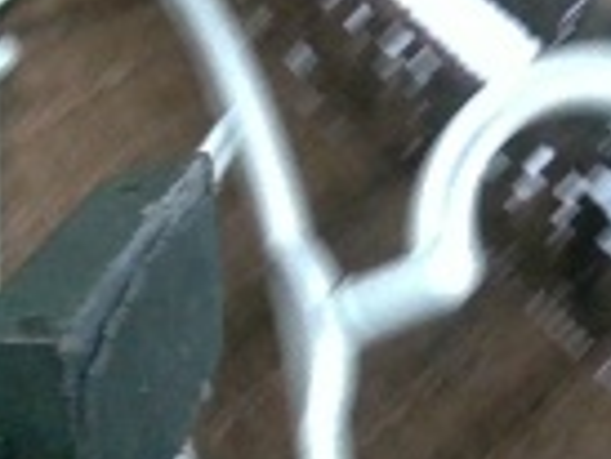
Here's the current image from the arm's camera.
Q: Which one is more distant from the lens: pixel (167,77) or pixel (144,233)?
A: pixel (167,77)
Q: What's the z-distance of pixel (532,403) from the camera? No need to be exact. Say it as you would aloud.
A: ten inches
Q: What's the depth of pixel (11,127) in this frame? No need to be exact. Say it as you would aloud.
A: twelve inches
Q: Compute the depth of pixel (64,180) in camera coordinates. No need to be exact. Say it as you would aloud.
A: eleven inches
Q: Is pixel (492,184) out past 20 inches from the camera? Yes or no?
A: no
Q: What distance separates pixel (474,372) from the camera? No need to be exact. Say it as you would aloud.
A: ten inches
